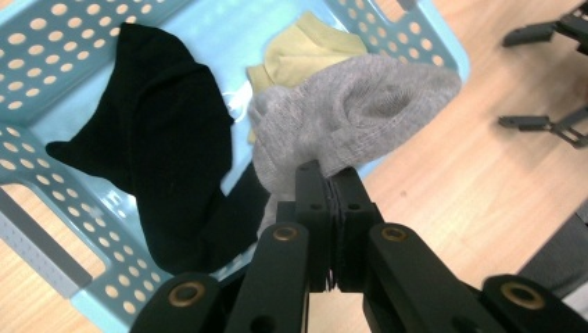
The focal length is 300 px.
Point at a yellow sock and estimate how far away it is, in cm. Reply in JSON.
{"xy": [305, 53], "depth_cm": 26.7}
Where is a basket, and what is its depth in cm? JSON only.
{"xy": [42, 47], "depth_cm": 20.0}
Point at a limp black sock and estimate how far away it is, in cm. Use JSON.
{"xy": [167, 160], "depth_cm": 24.3}
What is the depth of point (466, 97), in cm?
30.8
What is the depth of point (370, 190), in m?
0.291
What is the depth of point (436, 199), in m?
0.303
